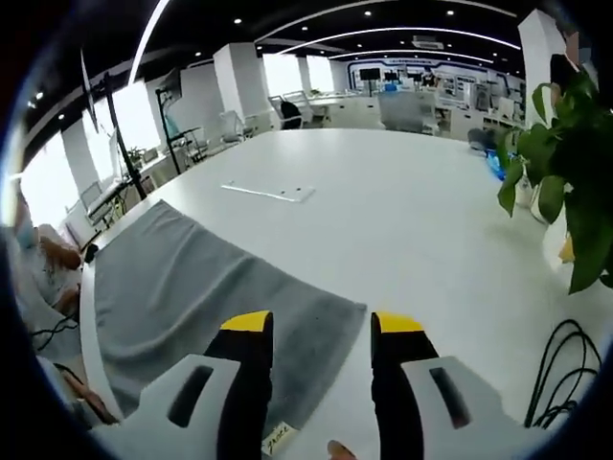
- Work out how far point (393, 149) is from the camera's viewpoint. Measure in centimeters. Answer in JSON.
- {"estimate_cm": 54.5}
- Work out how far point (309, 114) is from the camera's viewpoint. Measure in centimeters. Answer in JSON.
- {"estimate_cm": 246.6}
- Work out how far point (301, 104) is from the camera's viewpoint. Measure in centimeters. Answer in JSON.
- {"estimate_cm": 245.4}
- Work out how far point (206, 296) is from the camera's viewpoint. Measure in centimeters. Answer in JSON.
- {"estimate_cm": 22.4}
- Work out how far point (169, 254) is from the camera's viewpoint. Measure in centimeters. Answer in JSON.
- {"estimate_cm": 30.6}
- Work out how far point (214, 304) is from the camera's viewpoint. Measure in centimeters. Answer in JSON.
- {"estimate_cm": 21.4}
